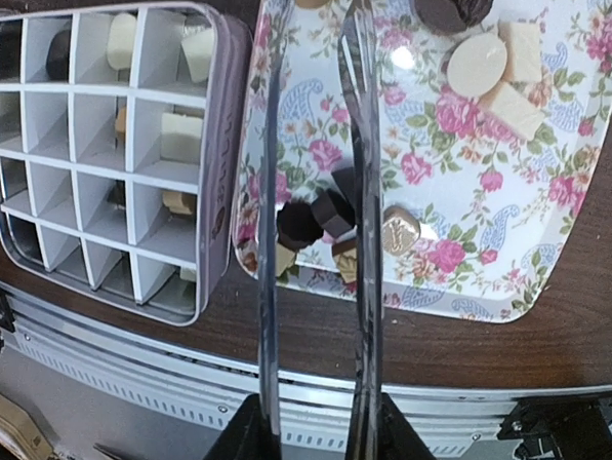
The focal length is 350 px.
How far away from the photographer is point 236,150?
0.656 ft

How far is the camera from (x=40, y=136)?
17.6cm

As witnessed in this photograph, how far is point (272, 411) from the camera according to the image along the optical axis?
79 millimetres

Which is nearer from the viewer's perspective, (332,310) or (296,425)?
(332,310)

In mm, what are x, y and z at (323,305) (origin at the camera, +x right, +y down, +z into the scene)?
(13, 55, 253)

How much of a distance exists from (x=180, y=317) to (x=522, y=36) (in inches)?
10.20

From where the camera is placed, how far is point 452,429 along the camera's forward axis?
30.5cm

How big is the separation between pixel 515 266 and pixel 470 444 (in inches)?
9.71

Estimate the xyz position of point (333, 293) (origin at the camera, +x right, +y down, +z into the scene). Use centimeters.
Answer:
(1.8, 4.1, 22.2)

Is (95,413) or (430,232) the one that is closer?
(430,232)

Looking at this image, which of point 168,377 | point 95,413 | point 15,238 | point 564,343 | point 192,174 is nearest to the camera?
point 192,174

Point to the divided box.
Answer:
[223,132]

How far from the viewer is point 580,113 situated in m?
0.163

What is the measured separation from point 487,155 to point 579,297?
16.3 cm

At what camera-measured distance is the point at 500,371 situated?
0.266 meters

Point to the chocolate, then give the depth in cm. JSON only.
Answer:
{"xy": [477, 61], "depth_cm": 14.8}

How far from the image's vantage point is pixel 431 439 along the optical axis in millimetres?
316

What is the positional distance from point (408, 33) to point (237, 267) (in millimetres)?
189

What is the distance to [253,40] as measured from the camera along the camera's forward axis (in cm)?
16.4

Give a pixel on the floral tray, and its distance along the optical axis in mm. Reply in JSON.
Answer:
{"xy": [554, 132], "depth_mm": 171}
